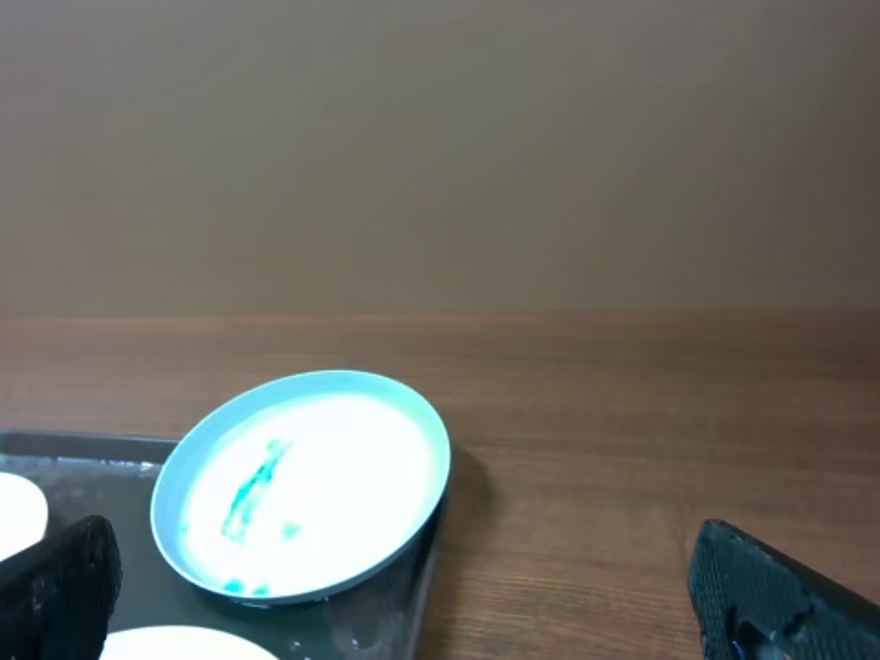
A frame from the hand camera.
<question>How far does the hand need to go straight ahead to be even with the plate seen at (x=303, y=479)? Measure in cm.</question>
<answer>23.9 cm</answer>
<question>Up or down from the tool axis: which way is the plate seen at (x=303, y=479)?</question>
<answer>Down</answer>
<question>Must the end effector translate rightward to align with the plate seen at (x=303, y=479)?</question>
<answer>No</answer>
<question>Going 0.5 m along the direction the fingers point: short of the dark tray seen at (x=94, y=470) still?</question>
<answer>No</answer>
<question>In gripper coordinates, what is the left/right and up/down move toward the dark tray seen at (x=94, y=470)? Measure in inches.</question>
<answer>Left by 9.2 in; down by 8.1 in</answer>
